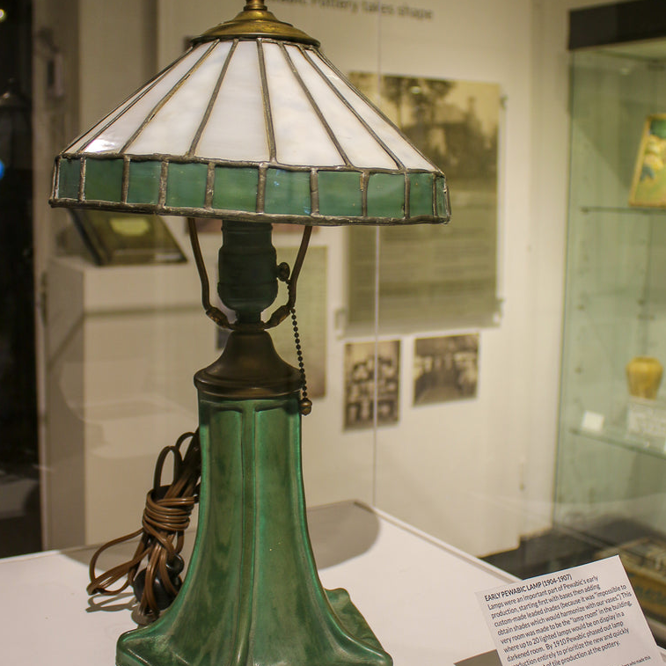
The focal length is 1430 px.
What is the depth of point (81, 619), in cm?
107.8
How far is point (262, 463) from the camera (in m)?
0.94
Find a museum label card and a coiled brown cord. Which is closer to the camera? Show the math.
Museum label card: at (570, 636), depth: about 93.2 cm
Coiled brown cord: at (157, 534), depth: about 105.4 cm
Compare the depths: 93.2 < 105.4
Closer: museum label card
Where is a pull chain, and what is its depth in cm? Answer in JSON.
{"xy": [300, 354], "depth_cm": 93.8}
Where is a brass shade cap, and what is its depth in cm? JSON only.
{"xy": [255, 23], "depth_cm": 91.2}
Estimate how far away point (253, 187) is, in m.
0.81
